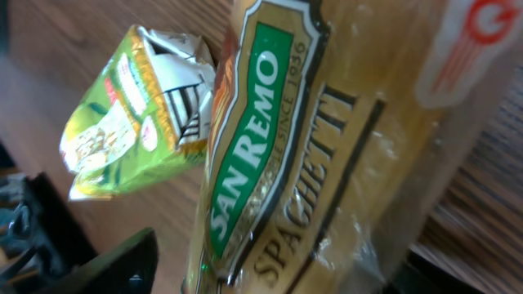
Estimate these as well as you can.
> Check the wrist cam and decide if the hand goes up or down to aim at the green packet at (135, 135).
Up
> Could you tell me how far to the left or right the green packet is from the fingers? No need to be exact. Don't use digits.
Left: fifty-eight millimetres
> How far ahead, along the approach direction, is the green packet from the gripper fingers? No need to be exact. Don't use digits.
Forty-one millimetres
